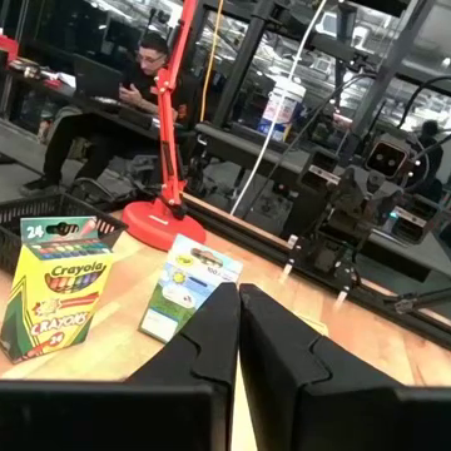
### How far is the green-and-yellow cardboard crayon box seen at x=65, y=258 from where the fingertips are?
22.7 centimetres

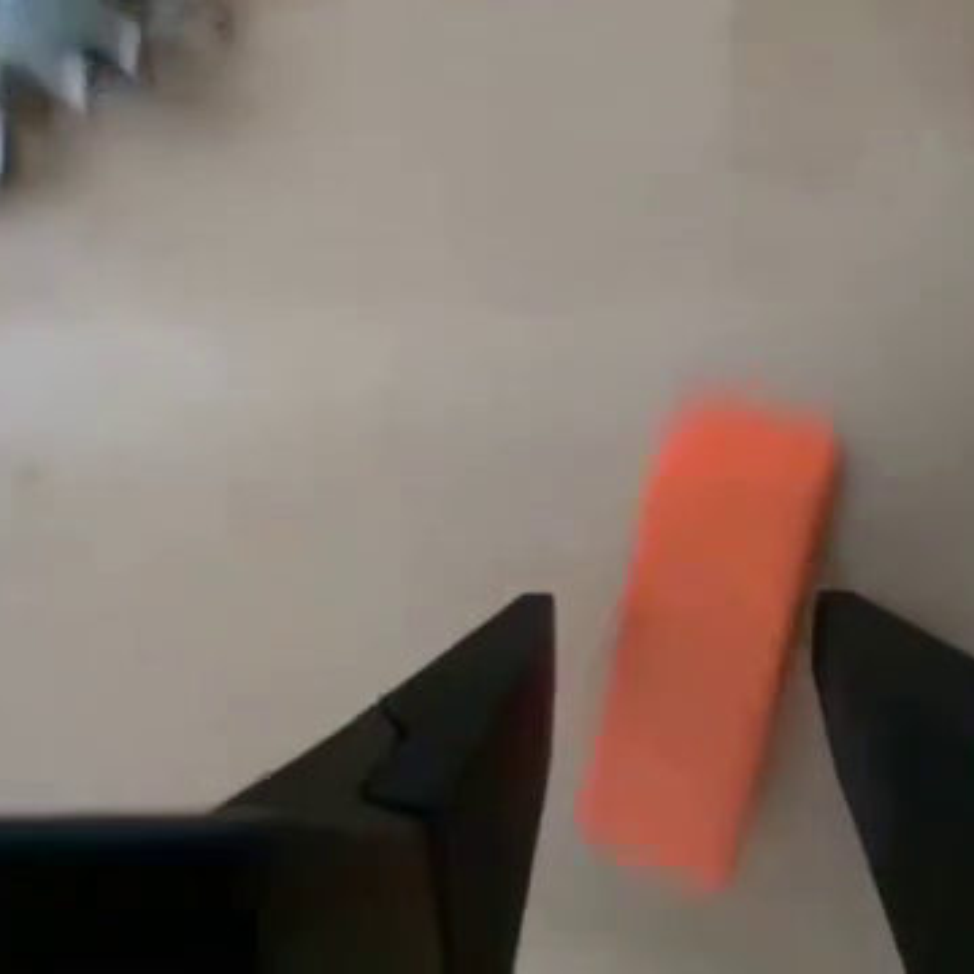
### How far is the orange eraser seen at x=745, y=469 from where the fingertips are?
2.1 centimetres

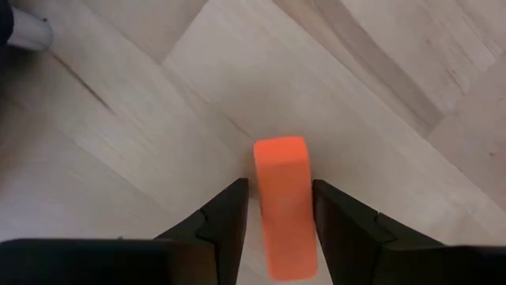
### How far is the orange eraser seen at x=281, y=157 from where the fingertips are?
2.2 centimetres

